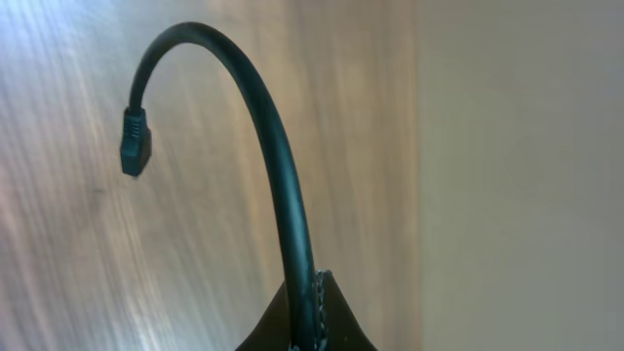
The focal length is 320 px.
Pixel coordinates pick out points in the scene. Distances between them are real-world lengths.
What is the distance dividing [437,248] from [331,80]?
1.394 feet

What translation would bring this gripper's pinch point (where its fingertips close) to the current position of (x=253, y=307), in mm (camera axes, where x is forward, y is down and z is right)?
(322, 140, -78)

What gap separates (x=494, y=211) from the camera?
0.543 meters

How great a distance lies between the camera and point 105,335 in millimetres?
302

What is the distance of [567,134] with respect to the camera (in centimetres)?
43.3

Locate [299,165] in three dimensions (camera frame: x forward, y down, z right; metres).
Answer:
(0.433, -0.015, -0.018)

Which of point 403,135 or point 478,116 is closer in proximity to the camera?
point 478,116

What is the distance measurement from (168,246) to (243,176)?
11.0 centimetres

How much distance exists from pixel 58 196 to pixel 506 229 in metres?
0.614

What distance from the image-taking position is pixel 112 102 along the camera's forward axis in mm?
277

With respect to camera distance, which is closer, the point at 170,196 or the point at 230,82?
the point at 170,196

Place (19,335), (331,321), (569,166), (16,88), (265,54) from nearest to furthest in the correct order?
(331,321)
(16,88)
(19,335)
(265,54)
(569,166)

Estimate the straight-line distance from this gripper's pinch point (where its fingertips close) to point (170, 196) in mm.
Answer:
270

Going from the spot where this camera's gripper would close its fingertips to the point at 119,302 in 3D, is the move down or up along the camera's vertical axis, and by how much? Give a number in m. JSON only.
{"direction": "down", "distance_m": 0.090}

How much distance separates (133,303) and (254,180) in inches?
7.10

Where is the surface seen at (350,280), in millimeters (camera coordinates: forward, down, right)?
(553, 182, 66)

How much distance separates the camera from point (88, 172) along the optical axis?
0.894ft

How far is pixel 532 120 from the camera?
0.459 meters

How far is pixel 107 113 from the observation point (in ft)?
0.902

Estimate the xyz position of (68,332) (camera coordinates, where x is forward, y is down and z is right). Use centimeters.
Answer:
(28.2, 14.1, -22.0)

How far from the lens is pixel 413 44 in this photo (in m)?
0.560

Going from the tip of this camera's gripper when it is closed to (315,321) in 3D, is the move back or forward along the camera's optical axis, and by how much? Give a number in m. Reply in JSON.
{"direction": "back", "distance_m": 0.029}

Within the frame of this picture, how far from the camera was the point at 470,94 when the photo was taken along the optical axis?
514mm

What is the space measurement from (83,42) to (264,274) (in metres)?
0.317

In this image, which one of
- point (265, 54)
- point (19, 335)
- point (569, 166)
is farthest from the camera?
point (569, 166)

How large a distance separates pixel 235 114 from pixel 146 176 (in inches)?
4.51

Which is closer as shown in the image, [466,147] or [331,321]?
[331,321]
